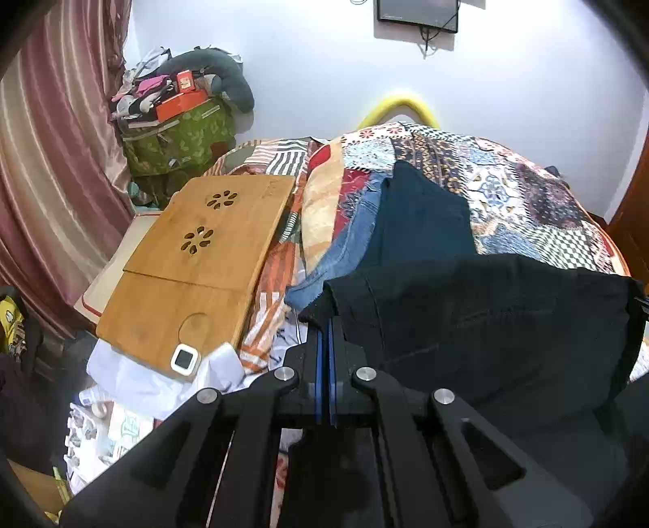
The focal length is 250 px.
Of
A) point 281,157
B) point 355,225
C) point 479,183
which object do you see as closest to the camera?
point 355,225

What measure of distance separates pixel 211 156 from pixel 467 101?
4.521ft

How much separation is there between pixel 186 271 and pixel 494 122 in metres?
1.579

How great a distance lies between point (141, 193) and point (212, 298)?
1332 millimetres

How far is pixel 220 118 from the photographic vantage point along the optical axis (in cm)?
109.3

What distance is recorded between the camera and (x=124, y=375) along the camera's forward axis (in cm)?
34.4

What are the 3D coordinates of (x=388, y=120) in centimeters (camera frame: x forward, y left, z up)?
(115.3, -33.3, 76.2)

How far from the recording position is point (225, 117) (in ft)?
3.736

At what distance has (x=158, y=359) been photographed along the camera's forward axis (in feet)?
0.997

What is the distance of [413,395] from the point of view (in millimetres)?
69

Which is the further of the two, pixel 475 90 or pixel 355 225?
pixel 475 90

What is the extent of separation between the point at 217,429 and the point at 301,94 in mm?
1431

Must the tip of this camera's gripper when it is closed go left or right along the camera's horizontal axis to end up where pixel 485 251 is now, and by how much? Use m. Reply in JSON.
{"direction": "right", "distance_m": 0.291}

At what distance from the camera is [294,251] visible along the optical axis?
489 millimetres

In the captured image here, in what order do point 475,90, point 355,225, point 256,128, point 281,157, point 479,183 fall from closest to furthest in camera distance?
point 355,225 → point 479,183 → point 281,157 → point 475,90 → point 256,128

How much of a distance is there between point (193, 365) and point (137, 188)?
134.0 cm

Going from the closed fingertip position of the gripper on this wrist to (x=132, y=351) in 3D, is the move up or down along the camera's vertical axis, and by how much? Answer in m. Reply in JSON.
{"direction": "down", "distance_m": 0.115}

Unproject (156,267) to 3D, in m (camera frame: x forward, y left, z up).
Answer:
(0.416, 0.337, -0.009)

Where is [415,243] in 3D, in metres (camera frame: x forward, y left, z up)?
(0.360, -0.135, 0.030)

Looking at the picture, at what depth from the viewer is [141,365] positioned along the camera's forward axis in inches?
14.16

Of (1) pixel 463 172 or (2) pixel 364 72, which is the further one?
(2) pixel 364 72

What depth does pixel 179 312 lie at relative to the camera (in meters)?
0.356

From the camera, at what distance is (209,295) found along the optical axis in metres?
0.377

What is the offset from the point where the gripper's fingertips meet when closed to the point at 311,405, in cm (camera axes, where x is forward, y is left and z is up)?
(-6.3, 0.4, -0.9)

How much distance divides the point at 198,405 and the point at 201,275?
389mm

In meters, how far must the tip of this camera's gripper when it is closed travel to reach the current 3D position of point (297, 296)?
0.200
